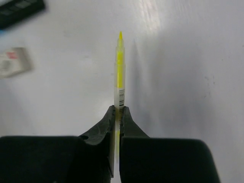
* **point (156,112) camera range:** 0.190 meters
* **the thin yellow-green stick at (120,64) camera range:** 0.124 meters
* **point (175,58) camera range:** 0.165 meters
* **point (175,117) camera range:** 0.187 meters
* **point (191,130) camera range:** 0.188 meters
